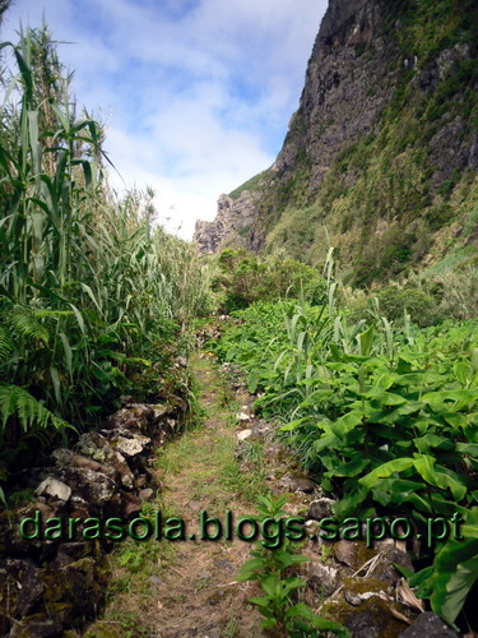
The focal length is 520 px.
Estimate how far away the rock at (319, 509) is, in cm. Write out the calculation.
Edges: (307, 510), (334, 510)
True size ≈ 19.2 cm
Size in pixels = 334 - 307 = 27 px
Distance from the camera = focal length * true size / size in pixels = 520 * 19.2 / 27 = 369.8 cm
